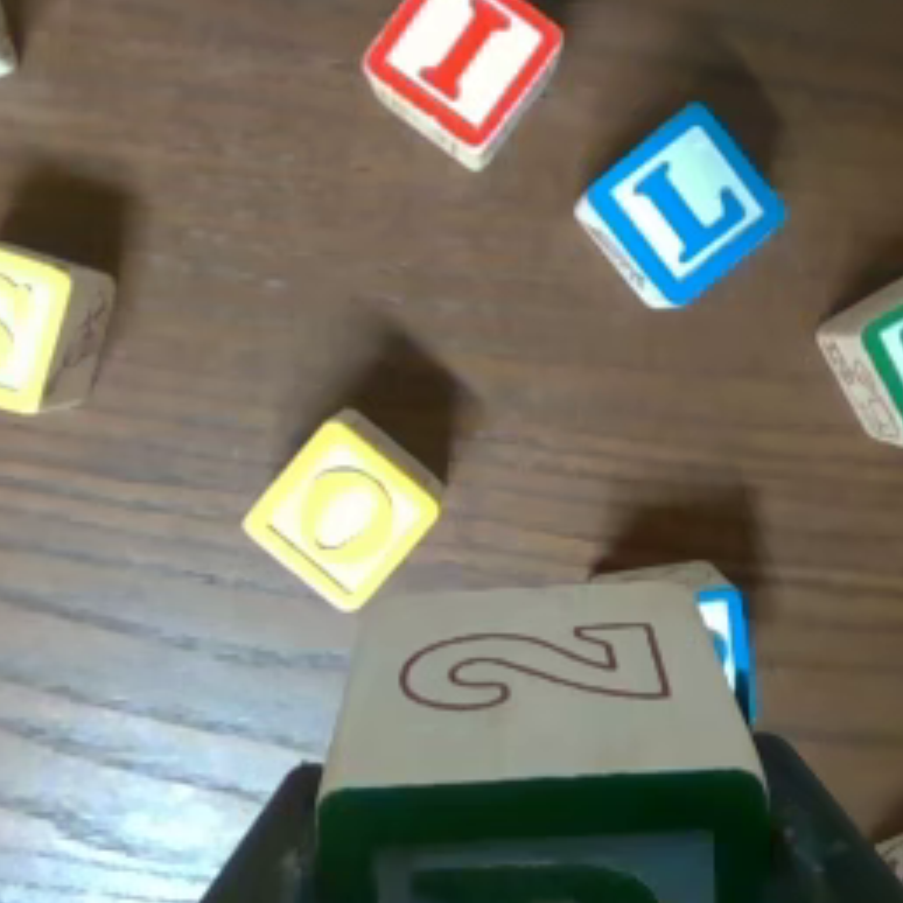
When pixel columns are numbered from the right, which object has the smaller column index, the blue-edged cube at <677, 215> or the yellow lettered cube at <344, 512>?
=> the blue-edged cube
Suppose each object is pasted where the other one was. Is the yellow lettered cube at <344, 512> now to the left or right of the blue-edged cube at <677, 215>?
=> right
